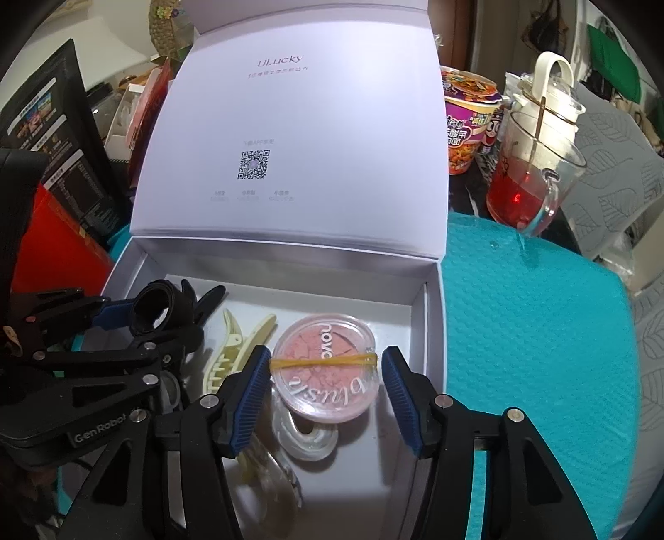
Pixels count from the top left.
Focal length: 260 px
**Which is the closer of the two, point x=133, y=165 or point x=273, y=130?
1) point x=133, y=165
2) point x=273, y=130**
2

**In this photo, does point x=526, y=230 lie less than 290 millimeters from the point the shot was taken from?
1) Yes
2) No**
1

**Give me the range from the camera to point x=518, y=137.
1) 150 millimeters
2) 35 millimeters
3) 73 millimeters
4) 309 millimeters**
1

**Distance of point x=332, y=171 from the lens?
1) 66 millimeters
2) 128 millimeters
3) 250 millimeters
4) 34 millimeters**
2

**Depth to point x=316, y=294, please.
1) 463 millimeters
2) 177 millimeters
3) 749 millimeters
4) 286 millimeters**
2

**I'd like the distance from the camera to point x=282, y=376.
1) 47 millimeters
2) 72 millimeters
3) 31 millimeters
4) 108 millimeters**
4

